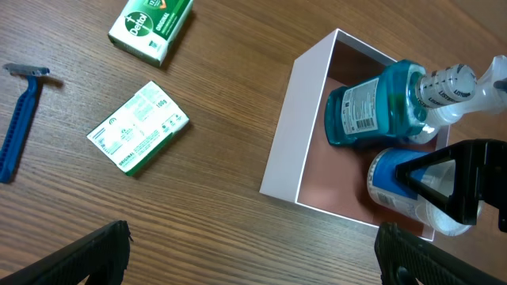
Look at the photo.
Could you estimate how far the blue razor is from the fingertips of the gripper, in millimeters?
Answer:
269 mm in a straight line.
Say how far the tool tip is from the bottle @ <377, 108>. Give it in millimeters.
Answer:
The bottle @ <377, 108> is 230 mm away.
